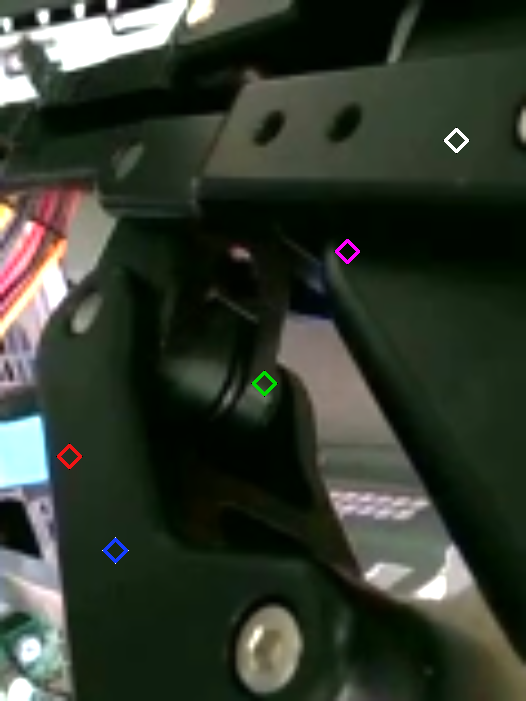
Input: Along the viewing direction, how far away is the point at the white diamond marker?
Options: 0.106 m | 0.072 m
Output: 0.072 m
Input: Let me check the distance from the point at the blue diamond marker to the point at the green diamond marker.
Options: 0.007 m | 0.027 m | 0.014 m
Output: 0.027 m
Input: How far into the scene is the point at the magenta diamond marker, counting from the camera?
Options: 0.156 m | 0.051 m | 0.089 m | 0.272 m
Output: 0.089 m
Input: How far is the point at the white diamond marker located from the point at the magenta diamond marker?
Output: 0.019 m
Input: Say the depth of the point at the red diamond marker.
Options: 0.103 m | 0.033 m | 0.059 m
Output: 0.103 m
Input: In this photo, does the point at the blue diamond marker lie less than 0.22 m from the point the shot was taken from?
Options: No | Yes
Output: Yes
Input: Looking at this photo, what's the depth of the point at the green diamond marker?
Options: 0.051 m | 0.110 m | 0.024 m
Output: 0.110 m
